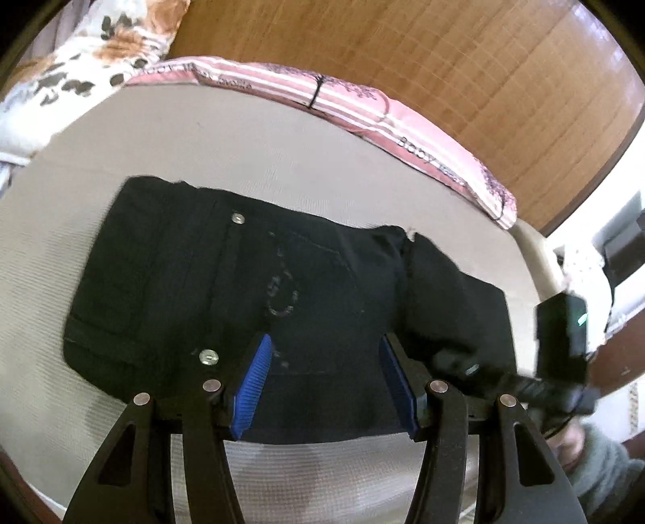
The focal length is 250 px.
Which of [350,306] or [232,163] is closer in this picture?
[350,306]

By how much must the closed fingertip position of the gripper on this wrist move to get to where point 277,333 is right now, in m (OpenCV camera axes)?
(-0.034, 0.010, 0.046)

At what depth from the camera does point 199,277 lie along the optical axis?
0.16 meters

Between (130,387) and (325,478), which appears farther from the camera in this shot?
(325,478)

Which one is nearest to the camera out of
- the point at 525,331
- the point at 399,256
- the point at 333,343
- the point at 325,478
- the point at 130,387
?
the point at 130,387

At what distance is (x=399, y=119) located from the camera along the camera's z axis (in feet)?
1.37

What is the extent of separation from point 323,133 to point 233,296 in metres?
0.36

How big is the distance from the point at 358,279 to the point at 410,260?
77mm

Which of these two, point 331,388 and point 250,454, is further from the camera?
point 331,388

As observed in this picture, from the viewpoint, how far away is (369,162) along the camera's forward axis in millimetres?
412

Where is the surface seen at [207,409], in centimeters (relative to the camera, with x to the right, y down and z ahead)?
(-3.5, 4.1, 6.1)

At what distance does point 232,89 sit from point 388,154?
0.35 metres

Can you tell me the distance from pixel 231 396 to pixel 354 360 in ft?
0.46

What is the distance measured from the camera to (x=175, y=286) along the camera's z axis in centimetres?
15.1

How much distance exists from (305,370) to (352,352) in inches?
1.77

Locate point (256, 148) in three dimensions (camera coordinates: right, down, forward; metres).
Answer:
(-0.090, -0.168, 0.301)

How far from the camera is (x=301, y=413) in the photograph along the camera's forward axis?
0.497 feet

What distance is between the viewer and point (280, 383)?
158 mm

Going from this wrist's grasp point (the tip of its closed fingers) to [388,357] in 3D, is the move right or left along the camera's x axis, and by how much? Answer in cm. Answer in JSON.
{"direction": "right", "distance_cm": 2.7}

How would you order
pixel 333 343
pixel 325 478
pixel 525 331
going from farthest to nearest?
pixel 525 331, pixel 333 343, pixel 325 478

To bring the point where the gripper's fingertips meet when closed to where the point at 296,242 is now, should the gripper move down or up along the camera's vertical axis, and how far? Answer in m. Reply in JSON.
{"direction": "up", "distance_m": 0.062}

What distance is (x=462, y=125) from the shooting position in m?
0.54

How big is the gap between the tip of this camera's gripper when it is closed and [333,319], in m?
0.08

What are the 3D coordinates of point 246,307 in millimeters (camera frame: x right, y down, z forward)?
(-55, 25, 171)

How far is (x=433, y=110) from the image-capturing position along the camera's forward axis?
52.3 centimetres

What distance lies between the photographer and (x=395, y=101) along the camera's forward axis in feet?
1.41

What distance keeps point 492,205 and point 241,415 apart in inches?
28.90
